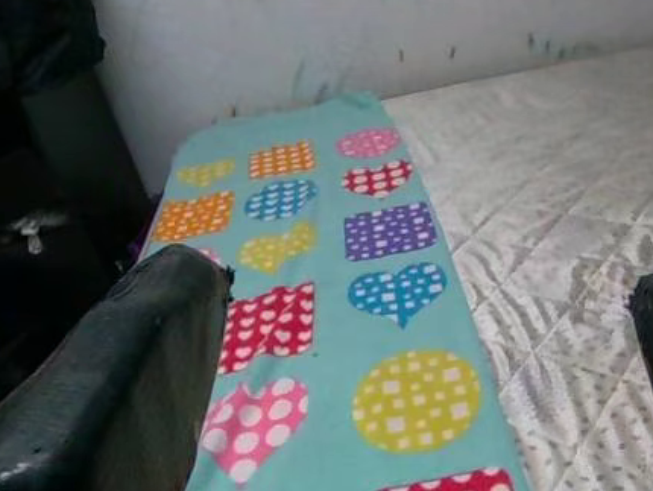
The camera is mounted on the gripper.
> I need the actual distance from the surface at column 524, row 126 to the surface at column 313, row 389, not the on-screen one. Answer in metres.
0.697 m
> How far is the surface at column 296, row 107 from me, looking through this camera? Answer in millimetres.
1441 mm
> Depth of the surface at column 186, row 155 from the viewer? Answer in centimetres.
129.6 cm
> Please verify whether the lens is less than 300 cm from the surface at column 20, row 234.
yep
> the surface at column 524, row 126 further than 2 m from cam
nope
